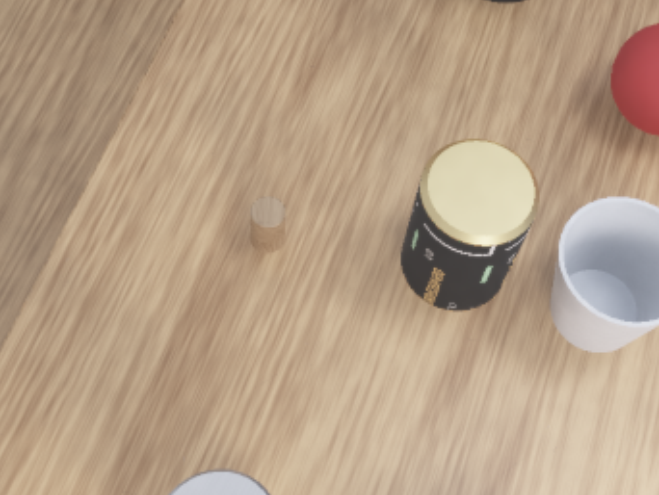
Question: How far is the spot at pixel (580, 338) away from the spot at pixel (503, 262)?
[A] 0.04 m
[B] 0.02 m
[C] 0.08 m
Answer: [C]

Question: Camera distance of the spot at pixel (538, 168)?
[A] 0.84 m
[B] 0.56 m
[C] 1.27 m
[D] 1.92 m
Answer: [A]

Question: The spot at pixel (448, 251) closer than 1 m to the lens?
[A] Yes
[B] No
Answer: [A]

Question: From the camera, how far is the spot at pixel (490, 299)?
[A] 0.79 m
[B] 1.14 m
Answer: [A]

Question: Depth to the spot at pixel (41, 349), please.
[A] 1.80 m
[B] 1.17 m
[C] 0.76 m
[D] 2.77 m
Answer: [C]

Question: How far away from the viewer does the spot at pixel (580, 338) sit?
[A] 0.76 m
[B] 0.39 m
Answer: [A]

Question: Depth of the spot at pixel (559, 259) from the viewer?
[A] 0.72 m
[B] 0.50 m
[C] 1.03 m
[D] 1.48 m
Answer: [A]

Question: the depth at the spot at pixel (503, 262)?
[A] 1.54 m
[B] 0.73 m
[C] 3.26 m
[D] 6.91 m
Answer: [B]

